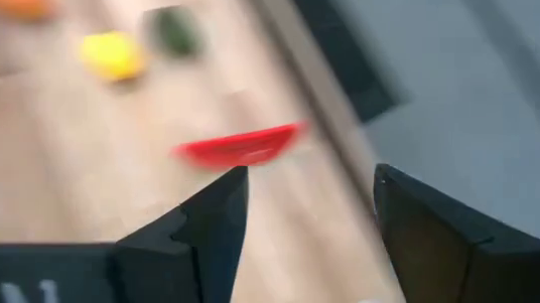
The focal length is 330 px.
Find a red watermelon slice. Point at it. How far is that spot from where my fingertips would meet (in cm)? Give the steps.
Where the fingertips would meet: pixel (313, 177), depth ≈ 10.9 cm
Red watermelon slice: pixel (242, 145), depth ≈ 38.7 cm
Forward = object depth - fingertip depth = 38.7 - 10.9 = 27.8 cm
Right of the fingertips ≈ -5.7 cm
Down from the fingertips ≈ 0.9 cm
Total distance = √(forward² + right² + down²) = √(27.8² + (-5.7)² + 0.9²) = 28.4 cm
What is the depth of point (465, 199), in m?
1.402
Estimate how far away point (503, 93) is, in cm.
157.6
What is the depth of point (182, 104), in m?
0.444
